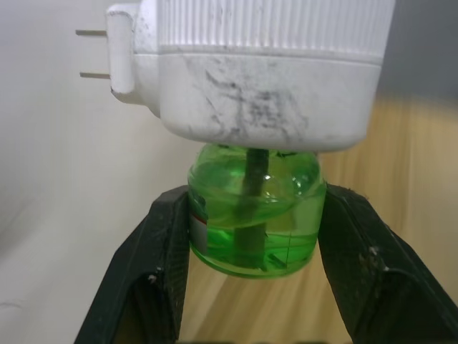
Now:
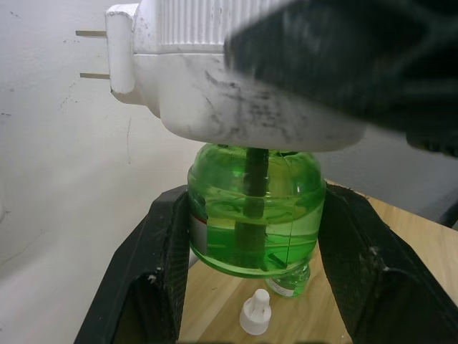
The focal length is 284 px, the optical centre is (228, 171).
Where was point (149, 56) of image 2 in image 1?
moved
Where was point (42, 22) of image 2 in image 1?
out of view
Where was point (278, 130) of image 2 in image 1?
moved
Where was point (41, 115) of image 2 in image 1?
out of view
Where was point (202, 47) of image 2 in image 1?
moved
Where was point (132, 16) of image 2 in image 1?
moved
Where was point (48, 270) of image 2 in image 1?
[50, 243]
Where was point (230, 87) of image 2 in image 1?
moved
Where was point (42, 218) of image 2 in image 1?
[18, 194]
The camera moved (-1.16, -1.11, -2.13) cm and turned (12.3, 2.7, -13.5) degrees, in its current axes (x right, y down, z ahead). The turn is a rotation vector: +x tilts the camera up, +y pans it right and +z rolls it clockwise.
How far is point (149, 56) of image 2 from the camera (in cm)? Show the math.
Same point in image 1: it moved, so can't triangulate
Estimated depth ≈ 6.3 cm
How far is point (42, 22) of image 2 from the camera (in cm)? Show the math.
Same point in image 1: out of view, so can't triangulate
Estimated depth ≈ 11.7 cm
